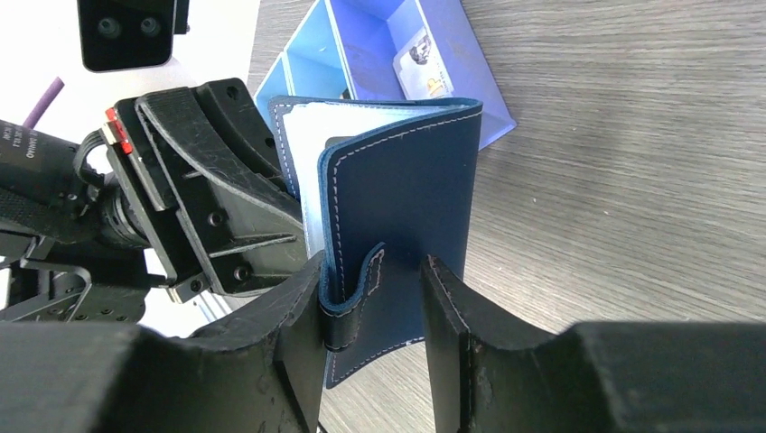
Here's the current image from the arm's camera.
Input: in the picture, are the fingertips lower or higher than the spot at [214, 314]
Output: higher
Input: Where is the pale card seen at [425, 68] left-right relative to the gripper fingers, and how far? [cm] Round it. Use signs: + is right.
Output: 3
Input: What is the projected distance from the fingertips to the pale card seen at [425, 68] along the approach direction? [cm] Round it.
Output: 20
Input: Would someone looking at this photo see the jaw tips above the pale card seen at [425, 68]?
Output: no
